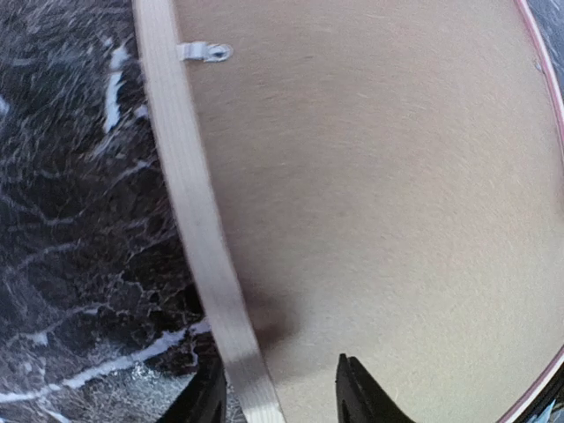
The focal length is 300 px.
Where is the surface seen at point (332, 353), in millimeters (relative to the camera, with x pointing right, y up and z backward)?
(28, -67, -131)

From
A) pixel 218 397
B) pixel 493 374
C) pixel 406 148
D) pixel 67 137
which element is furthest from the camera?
pixel 493 374

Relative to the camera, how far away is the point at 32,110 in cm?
9.6

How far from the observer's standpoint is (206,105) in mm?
116

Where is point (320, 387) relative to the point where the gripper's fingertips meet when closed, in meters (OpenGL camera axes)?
(0.020, -0.030, -0.036)

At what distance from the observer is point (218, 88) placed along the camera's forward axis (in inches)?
4.59

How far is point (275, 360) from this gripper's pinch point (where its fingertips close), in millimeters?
33

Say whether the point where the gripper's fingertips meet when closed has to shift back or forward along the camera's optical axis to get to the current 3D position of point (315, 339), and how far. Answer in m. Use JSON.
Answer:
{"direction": "forward", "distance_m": 0.036}

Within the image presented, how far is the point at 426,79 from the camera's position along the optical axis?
0.146 metres

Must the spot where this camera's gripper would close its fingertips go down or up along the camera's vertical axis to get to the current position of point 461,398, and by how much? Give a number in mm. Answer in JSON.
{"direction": "down", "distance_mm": 81}

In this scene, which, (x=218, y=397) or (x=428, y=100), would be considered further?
(x=428, y=100)

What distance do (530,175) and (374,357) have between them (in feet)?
0.622

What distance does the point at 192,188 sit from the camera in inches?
4.40

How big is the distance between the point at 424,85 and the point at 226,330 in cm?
16.0

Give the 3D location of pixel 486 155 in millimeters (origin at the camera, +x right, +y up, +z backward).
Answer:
(137, 37, -160)

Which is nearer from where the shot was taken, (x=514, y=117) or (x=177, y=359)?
(x=177, y=359)

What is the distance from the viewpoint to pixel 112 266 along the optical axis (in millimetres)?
108

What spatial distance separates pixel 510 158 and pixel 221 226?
0.667ft

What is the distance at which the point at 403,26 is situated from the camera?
141 mm

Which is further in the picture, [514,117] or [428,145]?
[514,117]

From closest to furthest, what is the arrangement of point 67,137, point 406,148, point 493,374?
point 67,137 → point 406,148 → point 493,374

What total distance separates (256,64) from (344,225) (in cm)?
8.0

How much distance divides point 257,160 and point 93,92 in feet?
0.251

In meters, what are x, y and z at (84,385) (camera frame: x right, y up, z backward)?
(-0.086, -0.078, -0.102)

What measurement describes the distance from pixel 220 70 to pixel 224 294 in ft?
0.301

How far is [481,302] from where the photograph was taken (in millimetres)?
162

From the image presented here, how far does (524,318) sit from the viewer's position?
18.3 centimetres
